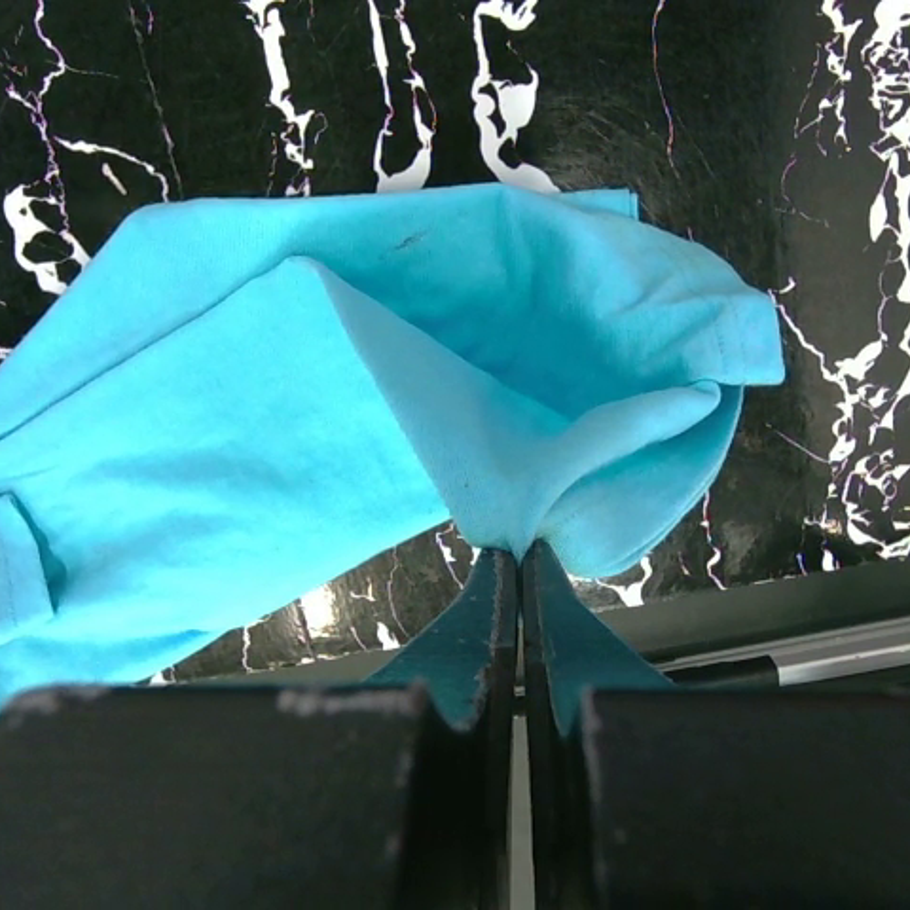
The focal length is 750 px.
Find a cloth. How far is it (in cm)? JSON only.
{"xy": [270, 387], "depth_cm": 27.1}
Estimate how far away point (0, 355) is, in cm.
27.2
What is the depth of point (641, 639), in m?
0.32
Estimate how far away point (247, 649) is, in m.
0.31
